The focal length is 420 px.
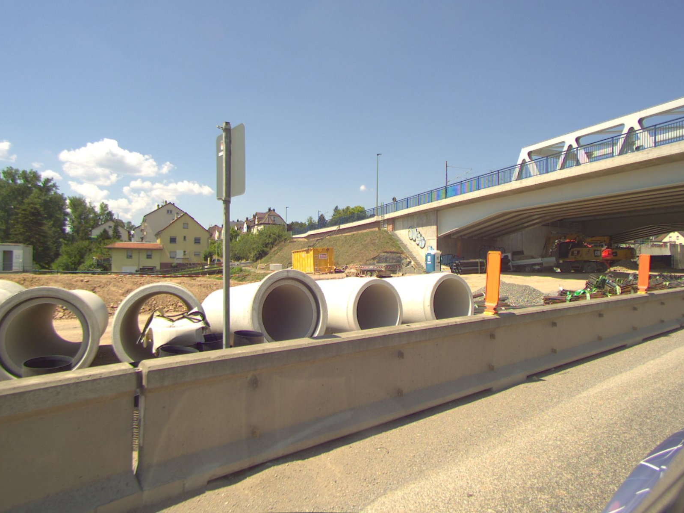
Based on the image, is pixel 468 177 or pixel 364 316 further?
pixel 468 177

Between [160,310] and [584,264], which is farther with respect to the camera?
[584,264]

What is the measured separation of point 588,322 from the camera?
21.3ft

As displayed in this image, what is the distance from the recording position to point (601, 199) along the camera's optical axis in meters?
32.5

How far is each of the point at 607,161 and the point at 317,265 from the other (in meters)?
25.3

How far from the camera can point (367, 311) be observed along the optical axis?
8.08 meters

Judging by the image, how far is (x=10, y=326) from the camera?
537cm

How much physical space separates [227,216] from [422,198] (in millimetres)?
45860

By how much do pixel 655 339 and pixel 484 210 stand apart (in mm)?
36024

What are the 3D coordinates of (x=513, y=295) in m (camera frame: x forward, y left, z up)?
(17.26, -6.74, -1.46)

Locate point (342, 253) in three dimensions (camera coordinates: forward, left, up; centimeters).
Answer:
(5088, 3, 37)

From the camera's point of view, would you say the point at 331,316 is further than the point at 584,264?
No

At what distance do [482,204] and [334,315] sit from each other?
120ft

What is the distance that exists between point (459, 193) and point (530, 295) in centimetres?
2561

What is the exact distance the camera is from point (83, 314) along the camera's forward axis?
18.4 feet

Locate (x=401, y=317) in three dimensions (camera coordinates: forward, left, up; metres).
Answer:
(7.33, -1.00, -0.99)

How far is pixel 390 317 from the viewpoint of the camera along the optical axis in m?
7.50

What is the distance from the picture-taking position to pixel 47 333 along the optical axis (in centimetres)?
727

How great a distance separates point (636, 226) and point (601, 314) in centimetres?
6309

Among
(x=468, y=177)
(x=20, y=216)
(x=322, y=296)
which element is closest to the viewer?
(x=322, y=296)

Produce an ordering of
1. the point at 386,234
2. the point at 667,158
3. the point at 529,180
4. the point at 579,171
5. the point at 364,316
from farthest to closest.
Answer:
the point at 386,234 > the point at 529,180 > the point at 579,171 > the point at 667,158 > the point at 364,316

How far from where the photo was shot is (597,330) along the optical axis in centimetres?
668

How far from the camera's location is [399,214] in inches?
2085
